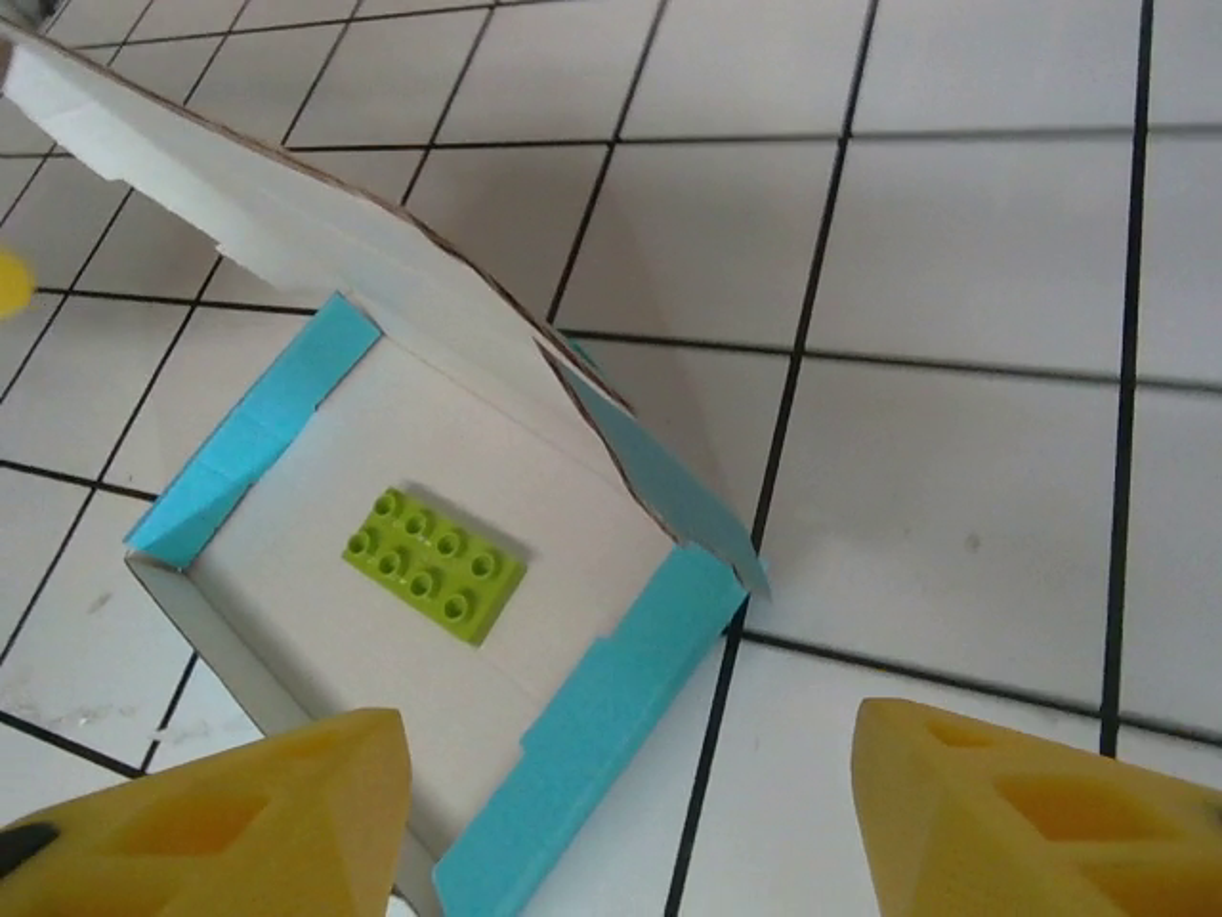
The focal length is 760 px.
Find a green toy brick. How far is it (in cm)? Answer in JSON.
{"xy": [436, 558], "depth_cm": 26.2}
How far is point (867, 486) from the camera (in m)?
0.238
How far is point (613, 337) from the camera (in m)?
0.291
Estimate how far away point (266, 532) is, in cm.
30.3
